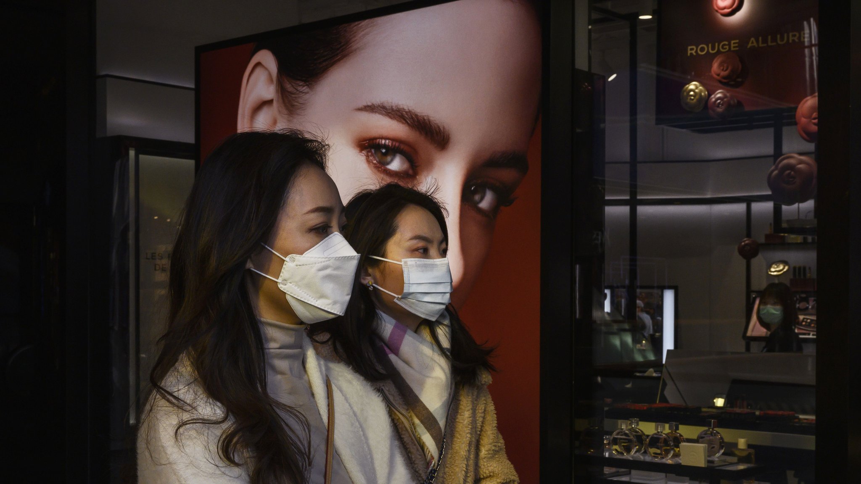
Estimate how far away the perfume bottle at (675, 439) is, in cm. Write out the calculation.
Endpoints: (671, 422), (679, 457)
Actual span: about 12.6 cm
Span in pixels = sqrt((679 - 671)^2 + (457 - 422)^2) = 36 px
Focal length: about 850 px
Depth = focal length * actual span / span in pixels = 850 * 12.6 / 36 = 297.5 cm
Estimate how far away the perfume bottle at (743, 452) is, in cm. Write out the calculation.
Endpoints: (743, 438), (743, 463)
Actual span: about 8.3 cm
Span in pixels = 463 - 438 = 25 px
Depth = focal length * actual span / span in pixels = 850 * 8.3 / 25 = 282.2 cm
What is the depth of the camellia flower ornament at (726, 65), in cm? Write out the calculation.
Endpoints: (711, 67), (742, 67)
Actual span: about 10.7 cm
Span in pixels = 742 - 711 = 31 px
Depth = focal length * actual span / span in pixels = 850 * 10.7 / 31 = 293.4 cm
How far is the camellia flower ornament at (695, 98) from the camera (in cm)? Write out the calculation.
Endpoints: (694, 81), (694, 112)
Actual span: about 11.0 cm
Span in pixels = 112 - 81 = 31 px
Depth = focal length * actual span / span in pixels = 850 * 11.0 / 31 = 301.6 cm
